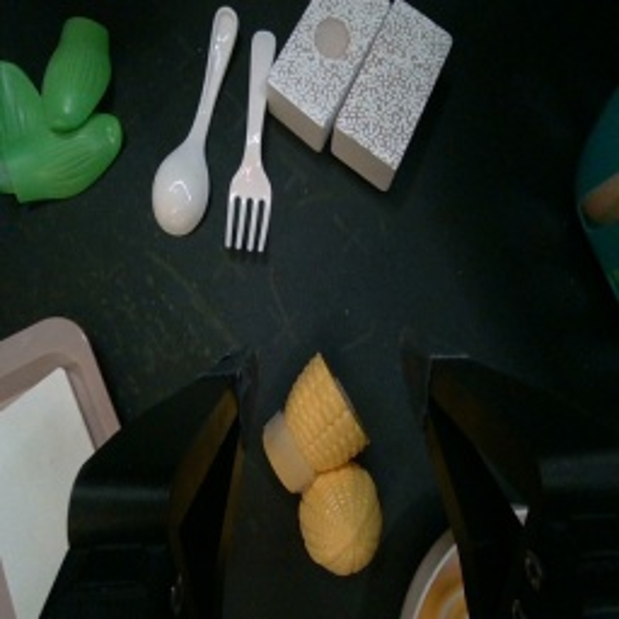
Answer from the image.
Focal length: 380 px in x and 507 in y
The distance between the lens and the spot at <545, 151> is 8.5 inches.
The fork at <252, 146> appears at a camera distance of 7.7 inches.
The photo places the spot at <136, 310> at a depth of 7.5 inches.
